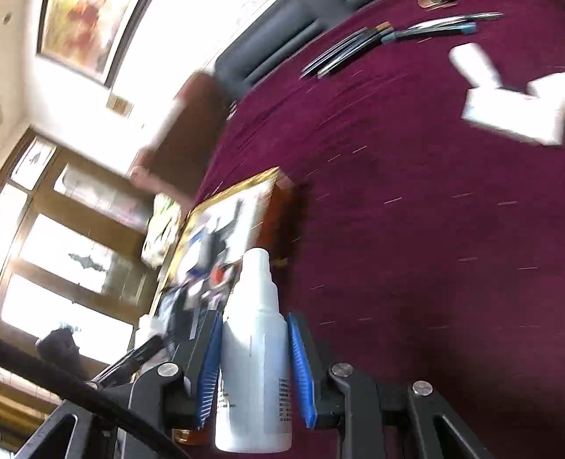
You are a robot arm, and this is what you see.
By my estimate, the tray @ (222, 221) is 13 inches from the camera.
A straight line from the maroon cloth @ (442, 269) to the tray @ (222, 221) would be 10 inches long.
The difference in camera distance, the maroon cloth @ (442, 269) minus the white spray bottle @ (255, 357), is 2 inches.
From the camera, the spot at (123, 379) is more distant than the spot at (269, 283) by 4 inches.
Looking at the spot at (33, 234) and the spot at (225, 377), the one further back is the spot at (33, 234).
The spot at (272, 253) is at a depth of 11 inches.
